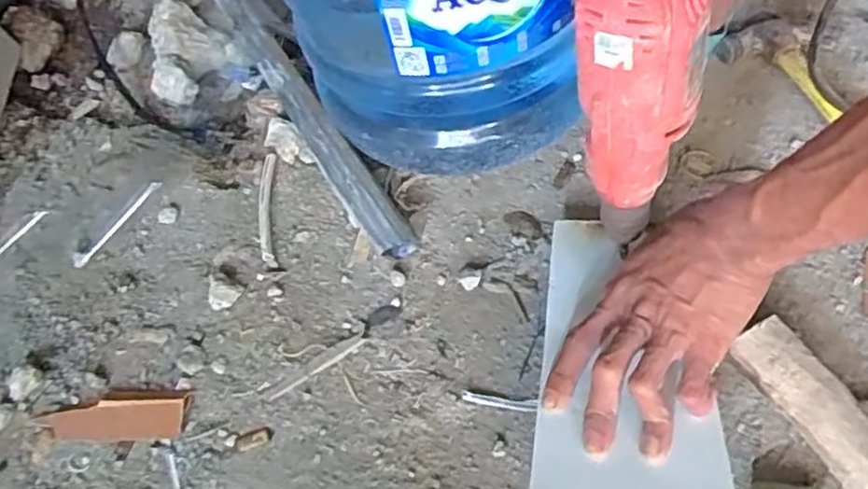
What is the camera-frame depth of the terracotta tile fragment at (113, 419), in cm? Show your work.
Edge pixels: (37, 418), (185, 418)
Real size across the view ≈ 11.3 cm
Apparent size = 185 - 37 = 148 px
Focal length ≈ 680 px
Depth = focal length * real size / apparent size = 680 * 11.3 / 148 = 51.9 cm
